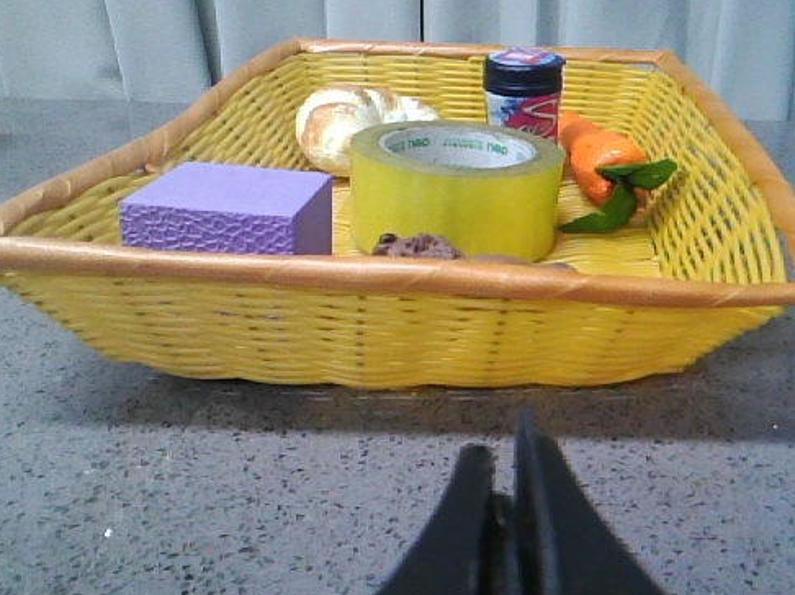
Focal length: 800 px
Suppose the image is mirrored across its vertical midline. Is the dark jar then left or right of centre?
Answer:
left
If I put my fingers on the left side of the toy carrot, from the camera's view, are they between the toy carrot and the purple sponge block near (226, 206)?
Answer:
yes
Suppose a hand presses on the camera-view left side of the purple sponge block near (226, 206) and shoves it sideways; will the purple sponge block near (226, 206) go toward the gripper or away from the gripper?
Answer:
toward the gripper
If the image is cropped to the columns between its left edge and the yellow-green tape roll's center, is the toy carrot's center inside the crop?
Answer:
no
If the lens is focused on the purple sponge block near (226, 206), should I tell the photographer to turn the focus nearer or farther to sharpen the toy carrot?
Answer:
farther
If an editor dragged the two together until they overlapped, respecting occlusion by depth, which of the dark jar or the purple sponge block near (226, 206) would get covered?
Answer:
the dark jar
